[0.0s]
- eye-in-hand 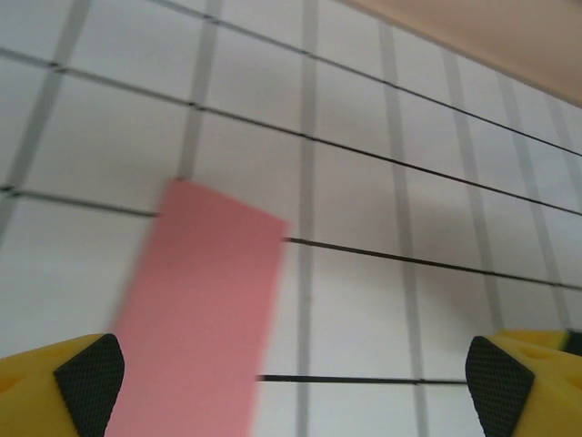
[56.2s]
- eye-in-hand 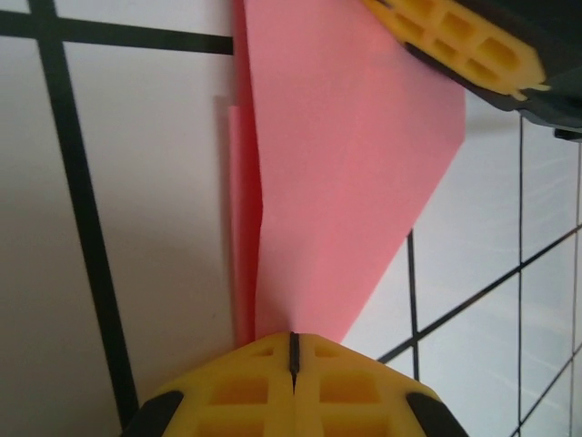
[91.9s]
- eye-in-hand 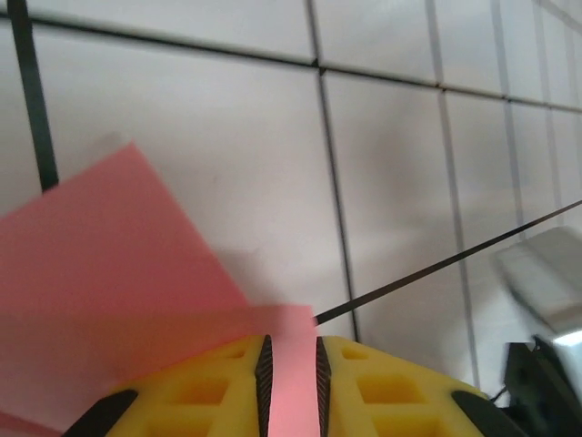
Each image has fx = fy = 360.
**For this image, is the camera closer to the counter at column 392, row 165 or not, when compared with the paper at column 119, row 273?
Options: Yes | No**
No

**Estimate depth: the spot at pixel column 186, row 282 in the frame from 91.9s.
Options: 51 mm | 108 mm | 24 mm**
108 mm

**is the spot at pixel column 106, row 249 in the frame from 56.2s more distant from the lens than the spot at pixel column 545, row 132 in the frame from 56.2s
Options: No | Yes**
No

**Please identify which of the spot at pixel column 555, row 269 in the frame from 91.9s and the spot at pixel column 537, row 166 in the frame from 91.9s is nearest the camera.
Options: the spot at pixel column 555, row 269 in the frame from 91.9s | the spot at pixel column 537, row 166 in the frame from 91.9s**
the spot at pixel column 555, row 269 in the frame from 91.9s

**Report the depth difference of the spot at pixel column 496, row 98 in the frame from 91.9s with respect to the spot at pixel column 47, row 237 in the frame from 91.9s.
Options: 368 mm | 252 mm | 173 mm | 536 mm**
173 mm

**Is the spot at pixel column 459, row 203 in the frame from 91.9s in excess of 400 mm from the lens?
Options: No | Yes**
No

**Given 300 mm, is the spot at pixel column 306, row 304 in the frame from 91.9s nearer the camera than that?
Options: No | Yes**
Yes

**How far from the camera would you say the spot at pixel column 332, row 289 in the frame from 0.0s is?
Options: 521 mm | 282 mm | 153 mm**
282 mm

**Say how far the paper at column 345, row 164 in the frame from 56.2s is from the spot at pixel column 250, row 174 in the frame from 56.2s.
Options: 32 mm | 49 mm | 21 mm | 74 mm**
32 mm

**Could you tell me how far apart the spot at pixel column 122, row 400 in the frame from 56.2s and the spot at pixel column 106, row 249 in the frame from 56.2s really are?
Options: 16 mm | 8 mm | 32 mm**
32 mm

